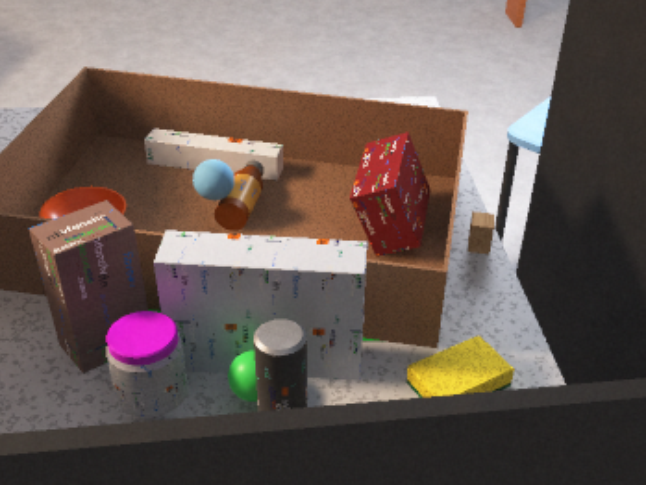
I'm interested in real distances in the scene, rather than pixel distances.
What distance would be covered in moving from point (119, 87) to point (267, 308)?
599 millimetres

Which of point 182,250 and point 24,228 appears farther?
point 24,228

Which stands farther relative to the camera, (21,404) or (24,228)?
(24,228)

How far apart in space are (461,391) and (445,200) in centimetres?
42.5

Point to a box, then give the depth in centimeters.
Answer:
(89, 278), 91.7 centimeters

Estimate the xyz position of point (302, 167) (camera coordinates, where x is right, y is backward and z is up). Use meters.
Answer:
(-0.032, -1.344, 0.119)

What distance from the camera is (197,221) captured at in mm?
1221

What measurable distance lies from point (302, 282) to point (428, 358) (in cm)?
18.6

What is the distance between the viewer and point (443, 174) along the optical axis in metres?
1.33

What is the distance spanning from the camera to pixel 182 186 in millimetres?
1296

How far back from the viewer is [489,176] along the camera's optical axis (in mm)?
2789

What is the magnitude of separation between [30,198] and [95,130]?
0.729ft

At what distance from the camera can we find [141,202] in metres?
1.26

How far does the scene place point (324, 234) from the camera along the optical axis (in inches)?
47.22

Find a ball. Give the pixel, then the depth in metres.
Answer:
(213, 180), 1.156 metres

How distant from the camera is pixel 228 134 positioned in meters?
1.36

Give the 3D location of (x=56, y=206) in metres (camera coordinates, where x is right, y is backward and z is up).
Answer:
(-0.374, -1.215, 0.050)

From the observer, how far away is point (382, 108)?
1280 millimetres

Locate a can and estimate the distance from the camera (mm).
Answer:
(280, 365), 827 mm
